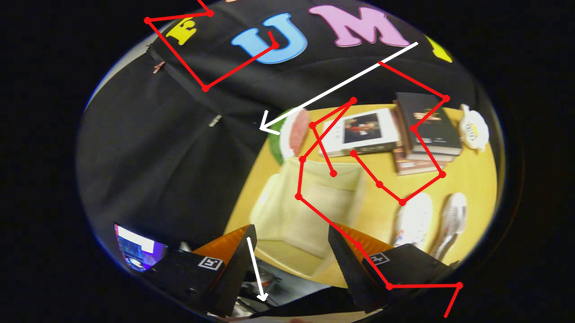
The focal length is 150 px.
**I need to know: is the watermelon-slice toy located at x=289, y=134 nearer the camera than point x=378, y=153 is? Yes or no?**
No.

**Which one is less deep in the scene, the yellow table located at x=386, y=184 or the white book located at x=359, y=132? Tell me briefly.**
That would be the yellow table.

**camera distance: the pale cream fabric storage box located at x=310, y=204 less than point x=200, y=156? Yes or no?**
Yes.

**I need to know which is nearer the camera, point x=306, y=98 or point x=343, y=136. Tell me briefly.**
Point x=343, y=136.

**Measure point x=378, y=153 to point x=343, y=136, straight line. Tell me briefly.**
About 138 millimetres apart.

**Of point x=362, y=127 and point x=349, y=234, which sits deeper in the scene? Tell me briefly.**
My answer is point x=362, y=127.

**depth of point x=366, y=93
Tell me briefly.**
It's 597 millimetres away.

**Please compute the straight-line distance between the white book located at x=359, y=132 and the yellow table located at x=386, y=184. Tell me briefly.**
I'd say 208 millimetres.

